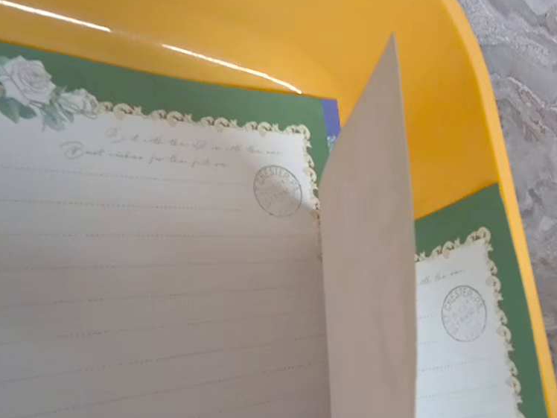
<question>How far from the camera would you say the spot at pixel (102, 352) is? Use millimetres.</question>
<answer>~150 millimetres.</answer>
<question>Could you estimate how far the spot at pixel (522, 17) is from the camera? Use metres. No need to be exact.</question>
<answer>~0.34 metres.</answer>
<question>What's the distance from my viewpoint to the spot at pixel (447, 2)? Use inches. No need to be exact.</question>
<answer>~7 inches.</answer>
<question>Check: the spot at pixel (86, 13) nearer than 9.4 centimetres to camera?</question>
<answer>No.</answer>
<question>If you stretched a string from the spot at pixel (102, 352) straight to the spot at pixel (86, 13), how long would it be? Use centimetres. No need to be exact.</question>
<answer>~10 centimetres.</answer>
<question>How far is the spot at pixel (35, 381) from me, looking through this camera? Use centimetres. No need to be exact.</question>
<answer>~14 centimetres.</answer>
